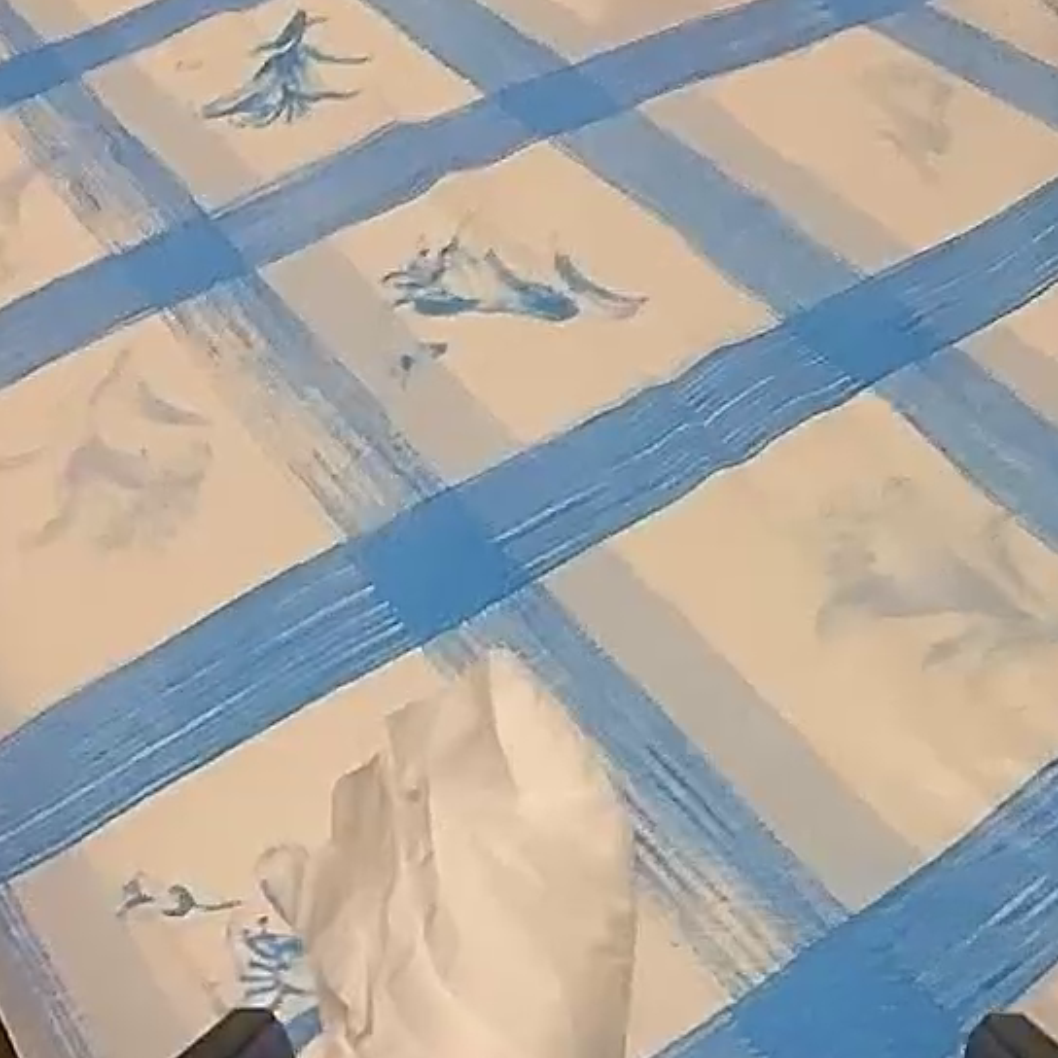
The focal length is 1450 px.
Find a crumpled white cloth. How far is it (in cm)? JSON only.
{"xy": [491, 977], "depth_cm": 20.2}
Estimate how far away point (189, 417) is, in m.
0.292
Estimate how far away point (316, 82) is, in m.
0.367
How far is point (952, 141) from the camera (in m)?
0.354
